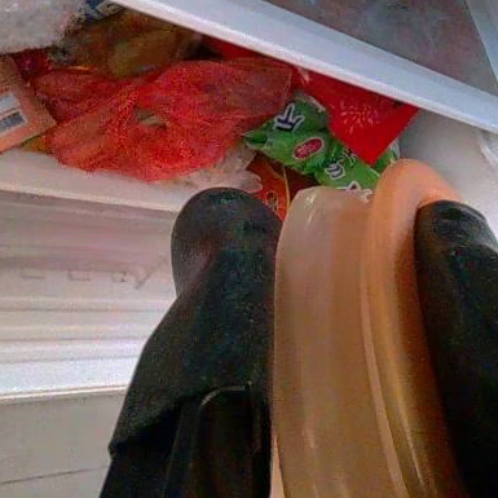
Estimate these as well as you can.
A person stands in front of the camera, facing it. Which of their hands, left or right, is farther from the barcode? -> left
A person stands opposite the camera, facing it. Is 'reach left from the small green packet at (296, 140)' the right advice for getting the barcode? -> no
